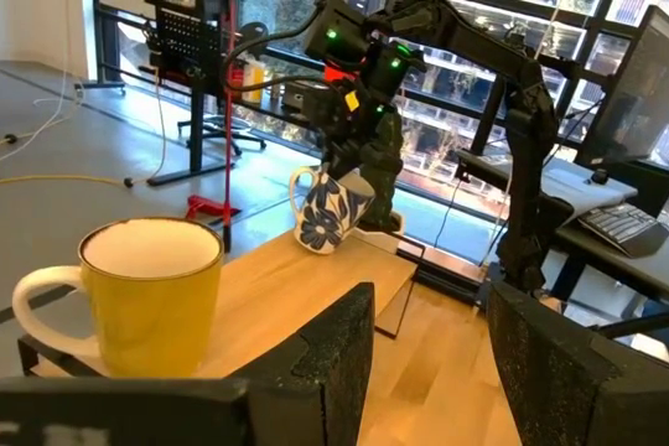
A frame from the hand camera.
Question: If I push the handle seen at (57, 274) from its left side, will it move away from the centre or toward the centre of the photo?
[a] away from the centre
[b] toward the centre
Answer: [b] toward the centre

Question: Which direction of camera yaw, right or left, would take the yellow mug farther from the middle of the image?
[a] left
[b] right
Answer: [b] right

